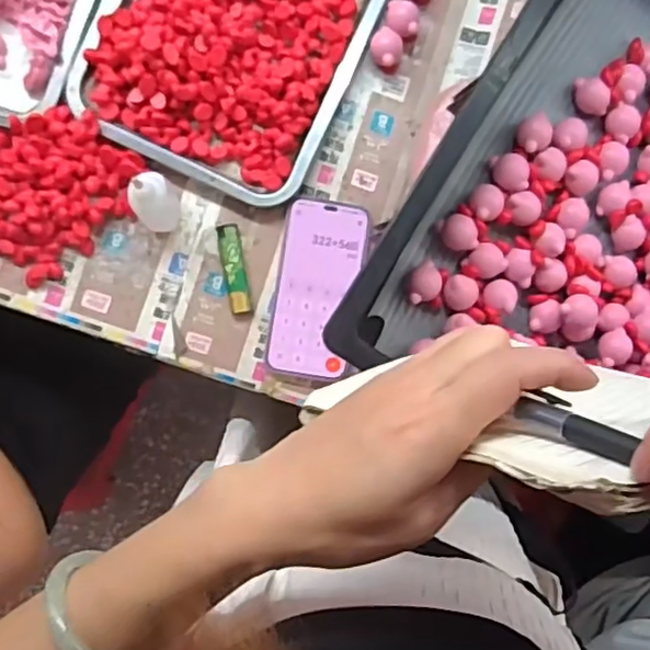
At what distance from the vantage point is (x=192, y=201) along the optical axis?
2.105ft

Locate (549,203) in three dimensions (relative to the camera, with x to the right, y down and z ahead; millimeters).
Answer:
(201, -105, 578)

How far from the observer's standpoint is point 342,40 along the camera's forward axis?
0.63m

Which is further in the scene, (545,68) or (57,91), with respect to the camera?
(57,91)

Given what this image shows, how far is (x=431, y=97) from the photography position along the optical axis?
0.65 m

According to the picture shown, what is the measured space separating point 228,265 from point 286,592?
353 millimetres

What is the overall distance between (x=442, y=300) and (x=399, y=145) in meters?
0.17

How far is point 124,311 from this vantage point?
0.64 meters

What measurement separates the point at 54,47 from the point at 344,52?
25.0 centimetres

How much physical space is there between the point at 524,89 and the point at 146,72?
320 mm

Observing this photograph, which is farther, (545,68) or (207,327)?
(207,327)

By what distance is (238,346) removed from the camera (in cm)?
63.6

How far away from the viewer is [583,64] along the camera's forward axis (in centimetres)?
57.9

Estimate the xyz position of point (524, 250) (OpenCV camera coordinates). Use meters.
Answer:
(0.171, -0.061, 0.552)

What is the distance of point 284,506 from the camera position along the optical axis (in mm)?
238

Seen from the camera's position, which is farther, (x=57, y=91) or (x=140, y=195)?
(x=57, y=91)

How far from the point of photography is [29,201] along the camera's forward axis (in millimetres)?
626

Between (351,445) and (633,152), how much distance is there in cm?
48.7

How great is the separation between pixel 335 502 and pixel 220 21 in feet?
1.73

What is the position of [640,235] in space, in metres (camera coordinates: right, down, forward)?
(0.283, -0.079, 0.573)

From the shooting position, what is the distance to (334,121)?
0.65m
